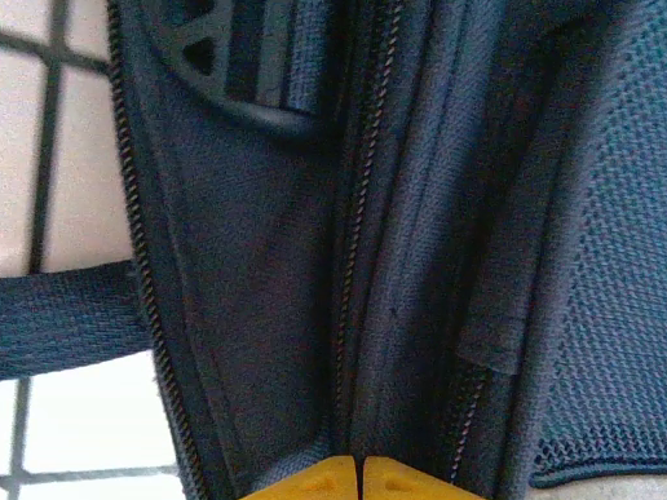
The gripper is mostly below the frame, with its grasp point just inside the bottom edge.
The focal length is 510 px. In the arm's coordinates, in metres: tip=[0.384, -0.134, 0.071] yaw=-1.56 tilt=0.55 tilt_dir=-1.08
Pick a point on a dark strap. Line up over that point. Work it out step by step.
Dark strap: at (25, 327)
Where the gripper would land: (310, 440)
Gap right in the image ~ -0.052 m
Gap up in the image ~ 0.023 m
Image right, in the arm's axes = (cos(yaw), sin(yaw)) = (cos(-1.56), sin(-1.56)) = (0.011, -1.000)
Image up, in the arm's axes = (-sin(yaw), cos(yaw)) = (1.000, 0.011)
Move = gap right * image right + gap up * image up = -0.052 * (0.011, -1.000) + 0.023 * (1.000, 0.011) = (0.022, 0.052) m
New position = tip + move = (0.384, -0.134) + (0.022, 0.052) = (0.406, -0.082) m
Length of the move = sqrt(0.022**2 + 0.052**2) = 0.056 m
Lined up already (within 0.02 m)? 0.056 >= 0.02, so no
